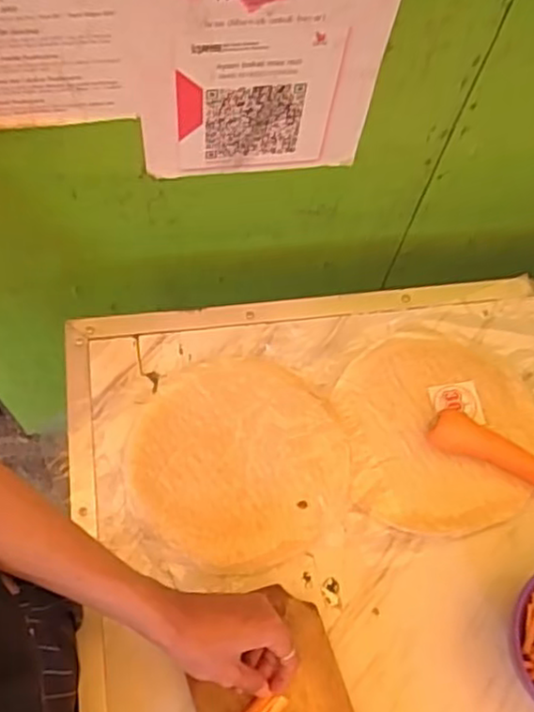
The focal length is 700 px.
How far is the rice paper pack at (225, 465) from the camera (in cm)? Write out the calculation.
Edges: (128, 463), (349, 463)
Actual span ≈ 22.4 cm
Span in pixels = 349 - 128 = 221 px
Depth = focal length × actual span / span in pixels = 700 × 22.4 / 221 = 71.0 cm
